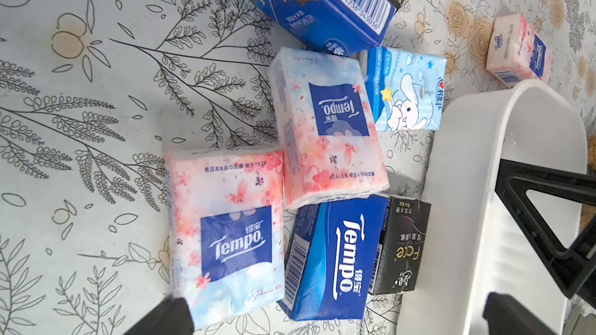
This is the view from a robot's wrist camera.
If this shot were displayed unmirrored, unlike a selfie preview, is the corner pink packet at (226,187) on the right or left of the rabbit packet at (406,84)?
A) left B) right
A)
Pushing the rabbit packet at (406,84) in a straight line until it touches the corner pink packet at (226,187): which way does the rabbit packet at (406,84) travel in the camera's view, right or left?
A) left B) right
A)
